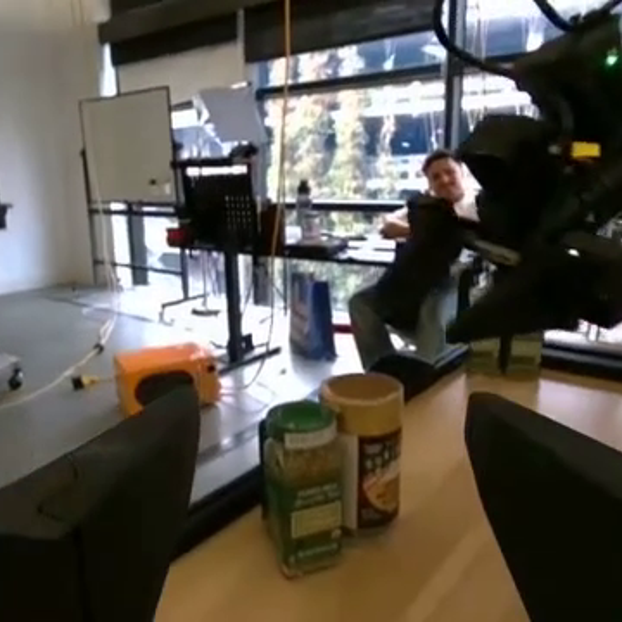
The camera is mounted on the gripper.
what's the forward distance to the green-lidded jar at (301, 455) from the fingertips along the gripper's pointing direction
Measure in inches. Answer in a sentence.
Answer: The green-lidded jar at (301, 455) is 8 in ahead.
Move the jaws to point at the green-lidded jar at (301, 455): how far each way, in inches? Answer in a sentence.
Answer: Move 0 in left and 6 in down to align with the green-lidded jar at (301, 455).
